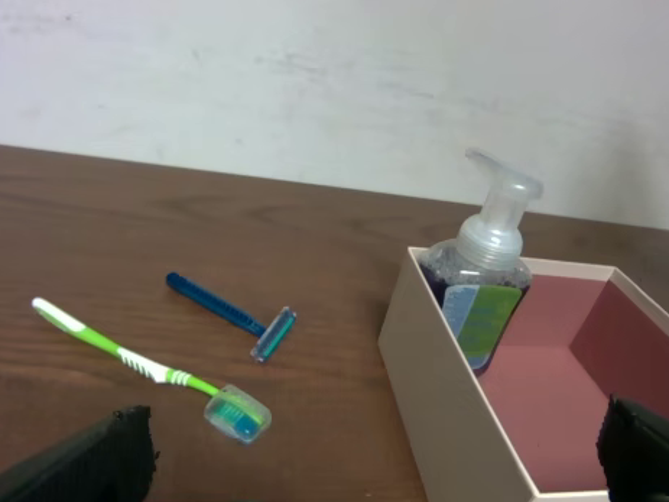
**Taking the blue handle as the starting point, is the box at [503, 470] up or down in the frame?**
down

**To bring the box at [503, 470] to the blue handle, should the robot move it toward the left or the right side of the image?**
left

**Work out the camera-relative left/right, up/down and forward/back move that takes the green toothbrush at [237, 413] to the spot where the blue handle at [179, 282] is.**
left 73 mm, then up 75 mm, then forward 93 mm

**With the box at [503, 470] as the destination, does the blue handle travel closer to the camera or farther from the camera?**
closer

